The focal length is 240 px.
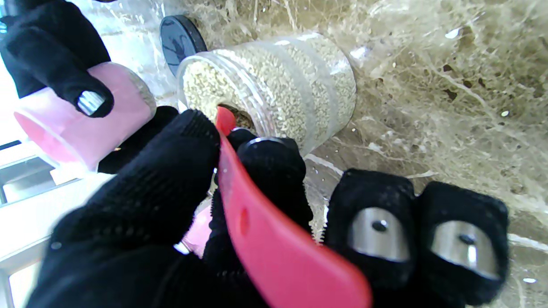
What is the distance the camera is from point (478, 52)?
11.5cm

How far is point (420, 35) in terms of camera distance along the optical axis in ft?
0.423

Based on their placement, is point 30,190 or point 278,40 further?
point 30,190

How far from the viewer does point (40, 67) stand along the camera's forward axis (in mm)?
162

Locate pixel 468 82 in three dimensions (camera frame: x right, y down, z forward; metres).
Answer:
(0.101, -0.037, 0.122)

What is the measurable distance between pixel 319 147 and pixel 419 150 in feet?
0.270

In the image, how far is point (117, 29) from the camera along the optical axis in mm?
421

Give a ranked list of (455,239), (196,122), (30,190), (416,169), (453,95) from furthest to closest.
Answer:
(30,190)
(416,169)
(453,95)
(196,122)
(455,239)

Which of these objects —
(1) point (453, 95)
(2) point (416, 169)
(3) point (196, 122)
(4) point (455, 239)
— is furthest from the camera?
(2) point (416, 169)

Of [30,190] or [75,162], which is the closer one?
[75,162]

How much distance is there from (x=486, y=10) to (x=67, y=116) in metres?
0.252

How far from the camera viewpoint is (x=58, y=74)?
0.163m

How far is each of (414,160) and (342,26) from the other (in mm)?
100

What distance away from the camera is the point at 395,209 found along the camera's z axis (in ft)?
0.205

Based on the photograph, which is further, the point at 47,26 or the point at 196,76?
the point at 47,26

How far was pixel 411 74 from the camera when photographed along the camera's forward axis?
14.0cm

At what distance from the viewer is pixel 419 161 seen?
158 mm

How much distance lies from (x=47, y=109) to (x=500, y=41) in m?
0.264

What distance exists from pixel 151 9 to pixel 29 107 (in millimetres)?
216

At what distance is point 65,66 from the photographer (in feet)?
0.543

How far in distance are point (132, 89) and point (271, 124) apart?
0.508ft

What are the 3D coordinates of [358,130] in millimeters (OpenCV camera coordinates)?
(64, -18, 181)

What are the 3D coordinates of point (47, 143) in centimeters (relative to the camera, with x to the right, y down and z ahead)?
(-16.4, -0.8, 18.0)
